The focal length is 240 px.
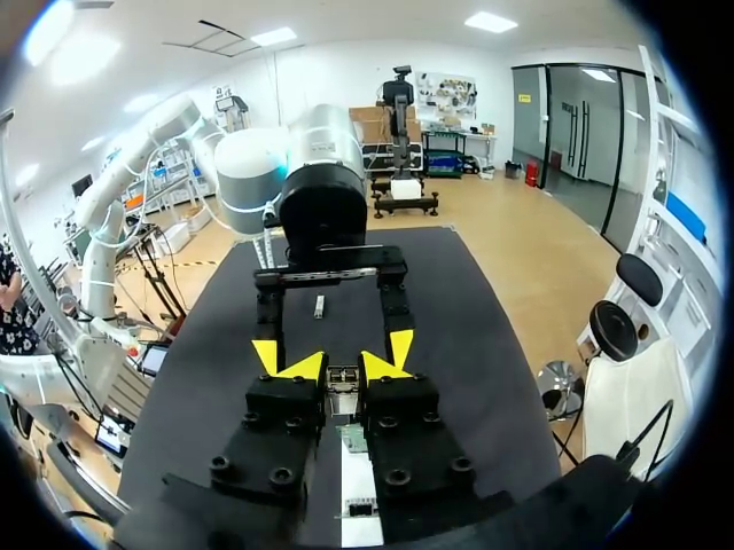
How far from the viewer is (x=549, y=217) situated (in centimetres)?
219.3

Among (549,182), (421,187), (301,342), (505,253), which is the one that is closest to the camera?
(301,342)

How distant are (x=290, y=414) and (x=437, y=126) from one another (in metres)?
4.145

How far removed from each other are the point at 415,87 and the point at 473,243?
8.930 feet

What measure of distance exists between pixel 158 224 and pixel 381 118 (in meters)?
3.941

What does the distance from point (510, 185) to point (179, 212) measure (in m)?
5.484

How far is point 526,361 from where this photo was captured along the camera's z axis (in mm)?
300

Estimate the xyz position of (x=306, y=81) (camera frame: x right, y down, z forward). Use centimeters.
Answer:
(-65.8, -270.9, 271.7)

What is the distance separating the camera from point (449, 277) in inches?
19.42

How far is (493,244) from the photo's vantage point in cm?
185.6

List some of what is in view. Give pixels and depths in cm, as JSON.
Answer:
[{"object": "module", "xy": [341, 382], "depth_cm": 11.0}]

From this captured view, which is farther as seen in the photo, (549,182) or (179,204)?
(179,204)

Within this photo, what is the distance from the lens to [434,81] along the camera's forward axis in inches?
109.31

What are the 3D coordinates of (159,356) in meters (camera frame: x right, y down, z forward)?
(-0.880, 0.411, 0.793)

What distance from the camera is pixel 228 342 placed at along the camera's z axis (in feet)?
1.328

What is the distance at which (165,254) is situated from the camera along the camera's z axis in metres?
2.389

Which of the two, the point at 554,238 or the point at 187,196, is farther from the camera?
the point at 187,196

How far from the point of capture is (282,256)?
0.622m
